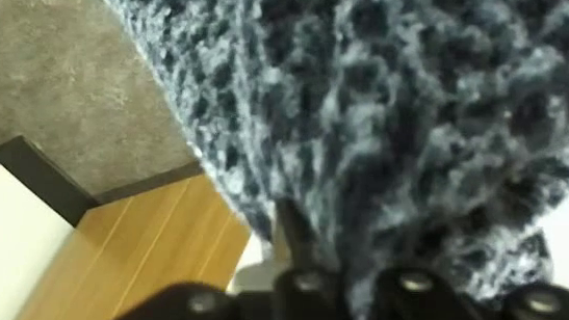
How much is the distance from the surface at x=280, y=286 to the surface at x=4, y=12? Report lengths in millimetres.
The distance is about 2343 mm.

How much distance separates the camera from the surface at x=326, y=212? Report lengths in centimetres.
14.9 cm.

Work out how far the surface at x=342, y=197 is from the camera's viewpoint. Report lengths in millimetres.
Around 148 mm.

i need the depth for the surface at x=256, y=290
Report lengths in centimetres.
13.4 cm, roughly.

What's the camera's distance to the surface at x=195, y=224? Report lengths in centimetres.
226.3 cm, roughly.

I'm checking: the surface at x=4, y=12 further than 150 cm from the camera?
yes

